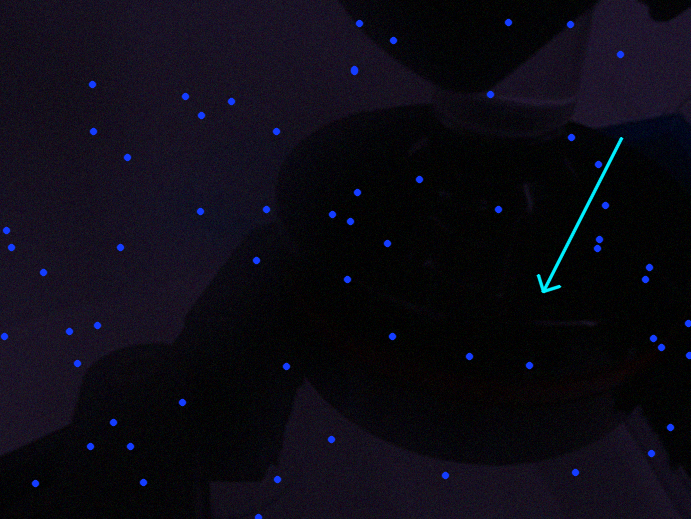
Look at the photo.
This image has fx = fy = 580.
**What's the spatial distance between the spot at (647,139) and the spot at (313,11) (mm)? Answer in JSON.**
{"estimate_mm": 155}

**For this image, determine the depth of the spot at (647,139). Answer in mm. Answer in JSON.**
{"estimate_mm": 213}

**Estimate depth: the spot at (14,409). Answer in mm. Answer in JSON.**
{"estimate_mm": 153}

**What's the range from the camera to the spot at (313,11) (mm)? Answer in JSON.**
{"estimate_mm": 260}

